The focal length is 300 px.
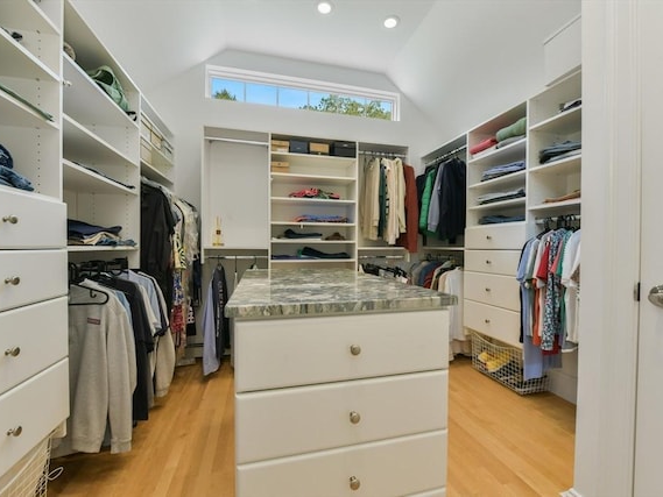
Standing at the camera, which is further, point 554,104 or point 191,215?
point 191,215

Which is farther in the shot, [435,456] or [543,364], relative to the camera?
[543,364]

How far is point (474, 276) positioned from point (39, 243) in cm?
278

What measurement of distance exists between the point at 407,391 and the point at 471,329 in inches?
81.2

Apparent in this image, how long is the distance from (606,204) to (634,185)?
96mm

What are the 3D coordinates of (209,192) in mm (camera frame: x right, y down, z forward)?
(-1202, -551, 3032)

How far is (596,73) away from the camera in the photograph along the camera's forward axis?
1162 mm

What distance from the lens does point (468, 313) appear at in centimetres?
271

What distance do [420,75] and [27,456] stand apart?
3.85 meters

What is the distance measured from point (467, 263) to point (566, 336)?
1.03m

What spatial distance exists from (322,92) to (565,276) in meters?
2.93

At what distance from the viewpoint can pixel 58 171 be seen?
1293 millimetres

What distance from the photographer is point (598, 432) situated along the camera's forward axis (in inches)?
45.3

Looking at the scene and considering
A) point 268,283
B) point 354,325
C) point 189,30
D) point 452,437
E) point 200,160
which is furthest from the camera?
point 200,160

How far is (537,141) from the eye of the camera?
2.15 metres

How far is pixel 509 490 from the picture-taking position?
4.45 ft

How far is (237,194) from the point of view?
3.10 metres

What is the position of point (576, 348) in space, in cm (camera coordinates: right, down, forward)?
(154, 63, 187)

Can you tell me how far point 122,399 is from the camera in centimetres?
154

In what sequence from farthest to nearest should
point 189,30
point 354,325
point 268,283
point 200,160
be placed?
1. point 200,160
2. point 189,30
3. point 268,283
4. point 354,325

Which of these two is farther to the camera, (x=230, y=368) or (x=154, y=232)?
(x=230, y=368)

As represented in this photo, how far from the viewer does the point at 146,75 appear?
263cm

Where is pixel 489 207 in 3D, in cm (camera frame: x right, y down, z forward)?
(142, -36, 268)
